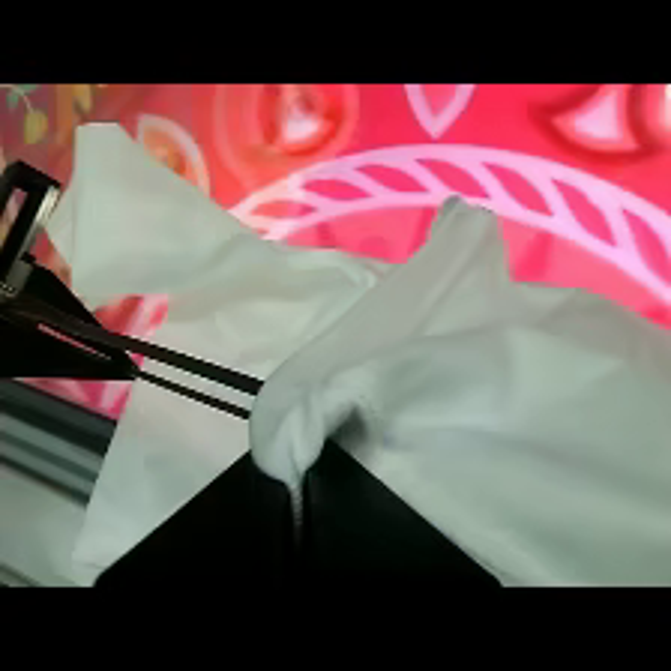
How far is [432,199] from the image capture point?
437 mm

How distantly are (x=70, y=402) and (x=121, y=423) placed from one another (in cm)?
5.8

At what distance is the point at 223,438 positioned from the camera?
0.503 meters

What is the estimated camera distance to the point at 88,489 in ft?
1.833

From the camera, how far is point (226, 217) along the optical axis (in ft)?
1.640

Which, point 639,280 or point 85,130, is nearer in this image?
point 639,280

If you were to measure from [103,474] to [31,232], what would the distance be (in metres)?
0.281

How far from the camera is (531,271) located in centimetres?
41.1

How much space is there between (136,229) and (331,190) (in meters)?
0.152

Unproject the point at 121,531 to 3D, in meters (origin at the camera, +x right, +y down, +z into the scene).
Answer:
(-0.132, 0.124, 0.535)

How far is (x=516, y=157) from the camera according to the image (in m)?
0.415

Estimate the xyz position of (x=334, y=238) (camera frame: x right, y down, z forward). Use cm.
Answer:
(2.9, -9.1, 46.7)

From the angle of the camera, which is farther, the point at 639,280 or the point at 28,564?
the point at 28,564

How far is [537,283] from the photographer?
15.81 inches

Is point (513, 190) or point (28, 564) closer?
point (513, 190)

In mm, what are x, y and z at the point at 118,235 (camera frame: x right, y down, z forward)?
(-130, -103, 515)

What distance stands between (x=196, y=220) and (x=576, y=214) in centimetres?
25.9

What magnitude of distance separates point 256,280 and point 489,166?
0.561ft

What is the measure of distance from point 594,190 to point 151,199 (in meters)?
0.307

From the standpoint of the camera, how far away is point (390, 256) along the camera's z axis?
0.449 meters

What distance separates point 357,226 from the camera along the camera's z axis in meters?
0.459
